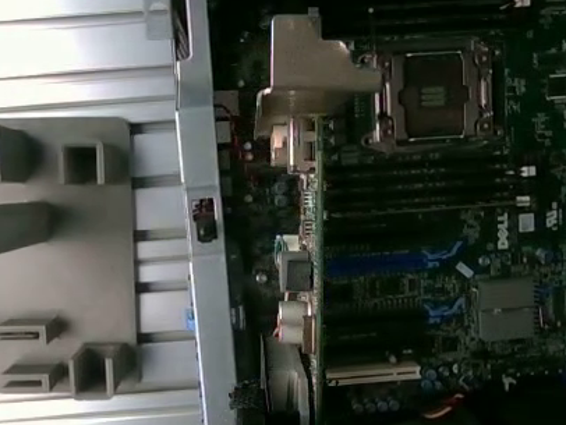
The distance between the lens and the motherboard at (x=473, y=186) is 40.2 cm.
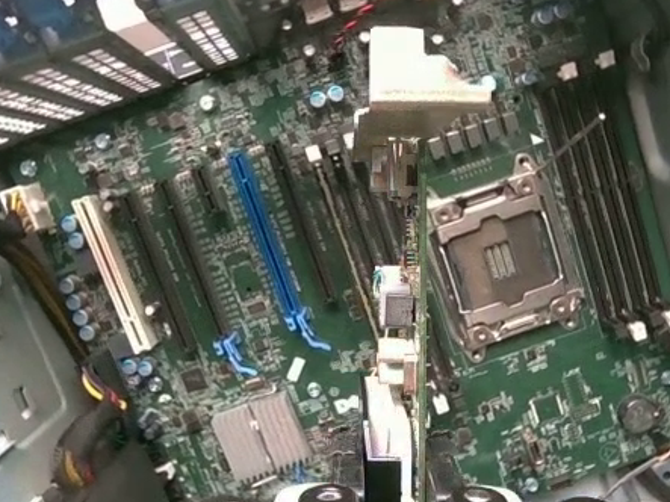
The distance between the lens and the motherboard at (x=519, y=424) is 33.6 cm.
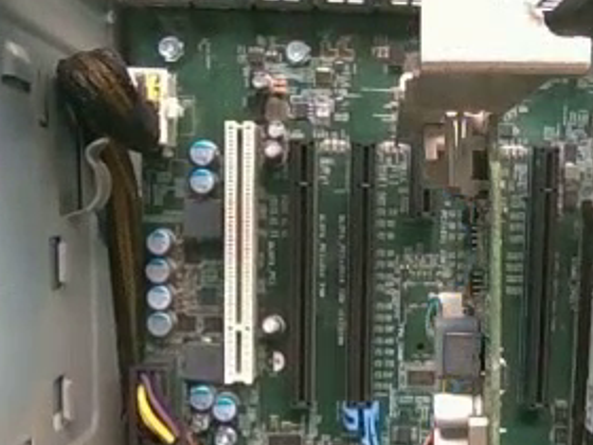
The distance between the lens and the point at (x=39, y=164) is 22.4 cm.
